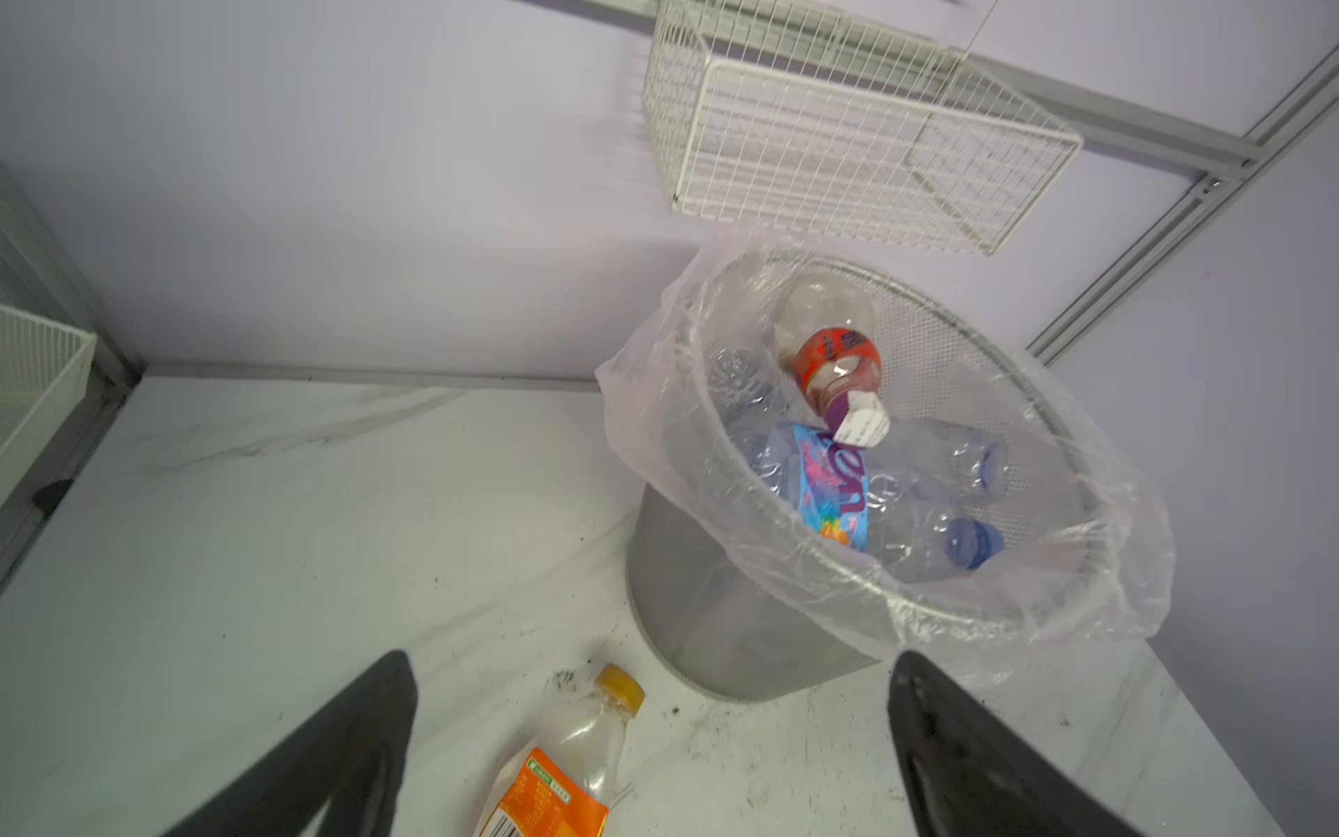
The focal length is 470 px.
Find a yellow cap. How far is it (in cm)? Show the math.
Pixel: (616, 681)
Edges: (602, 670), (642, 704)
Size in pixels = sqrt((642 - 602)**2 + (704 - 670)**2) = 52 px
True size ~ 3.9 cm
Depth = focal length * true size / size in pixels = 470 * 3.9 / 52 = 35.2 cm
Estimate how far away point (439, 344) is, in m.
0.56
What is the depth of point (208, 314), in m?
0.48
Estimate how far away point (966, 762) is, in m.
0.07
